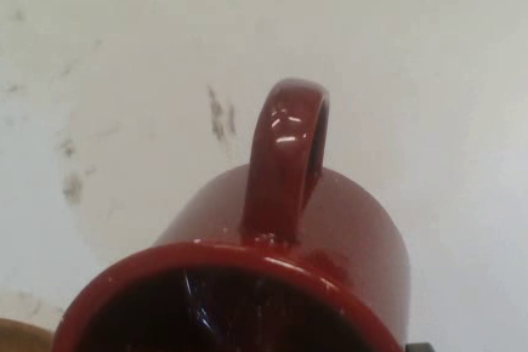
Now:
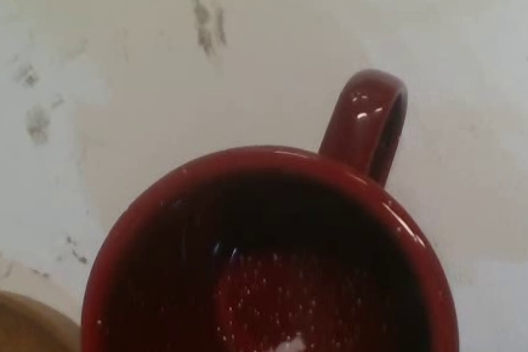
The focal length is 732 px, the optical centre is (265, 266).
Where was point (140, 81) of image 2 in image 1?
[162, 158]
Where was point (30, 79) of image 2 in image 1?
[69, 151]
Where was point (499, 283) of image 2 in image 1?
[445, 335]
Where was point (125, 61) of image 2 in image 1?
[150, 141]
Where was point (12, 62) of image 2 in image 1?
[54, 136]
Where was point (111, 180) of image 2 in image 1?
[131, 236]
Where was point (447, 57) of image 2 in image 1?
[409, 157]
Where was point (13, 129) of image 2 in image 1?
[51, 190]
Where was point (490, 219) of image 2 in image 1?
[439, 284]
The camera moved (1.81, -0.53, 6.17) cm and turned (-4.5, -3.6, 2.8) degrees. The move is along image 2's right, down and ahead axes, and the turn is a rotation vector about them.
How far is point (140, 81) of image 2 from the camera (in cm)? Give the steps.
Match in image 1: (162, 158)
Lens distortion: small
Without the rotation = (162, 158) rotated by (4.5, 3.6, -2.8) degrees = (201, 104)
Disparity in x = 201 - 140 = 61 px
Pixels from centre = 201 - 265 = -64 px
Depth = (focal length × move right - pixels from centre × move ahead) / disparity = (732 × 1.81 - (-64) × 6.17) / 61 = (1324.92 - (-394.88)) / 61 = 1719.8 / 61 = 28.2 cm
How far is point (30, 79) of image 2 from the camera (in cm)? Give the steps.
Match in image 1: (69, 151)
Lens distortion: small
Without the rotation = (69, 151) rotated by (4.5, 3.6, -2.8) degrees = (108, 102)
Disparity in x = 108 - 30 = 78 px
Pixels from centre = 108 - 265 = -157 px
Depth = (focal length × move right - pixels from centre × move ahead) / disparity = (732 × 1.81 - (-157) × 6.17) / 78 = (1324.92 - (-968.69)) / 78 = 2293.61 / 78 = 29.4 cm
